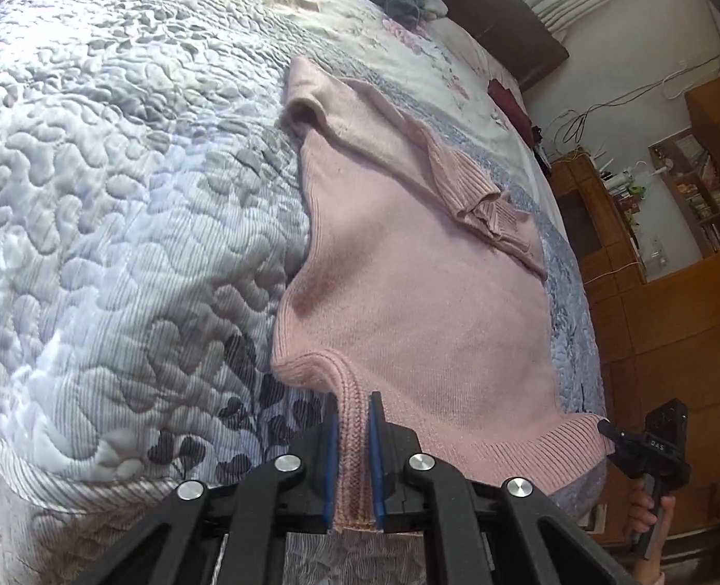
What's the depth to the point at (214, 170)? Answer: Close to 18.2 cm.
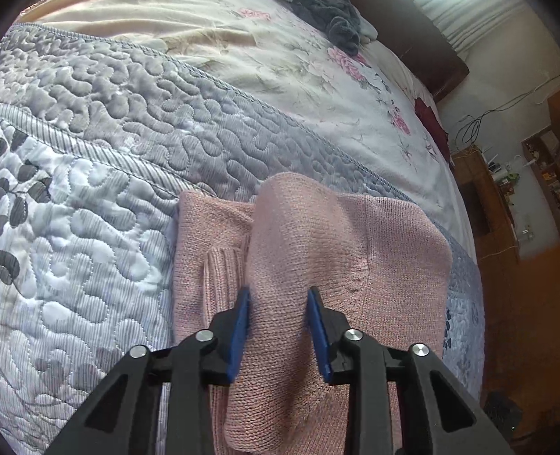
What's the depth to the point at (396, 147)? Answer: Close to 46.7 cm.
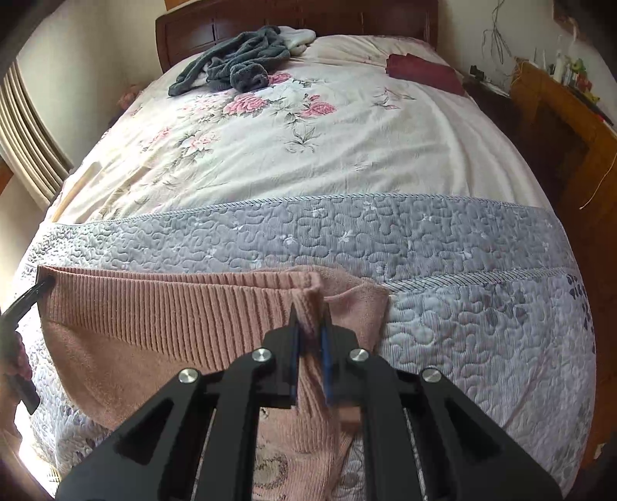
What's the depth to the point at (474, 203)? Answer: Close to 33.5 cm.
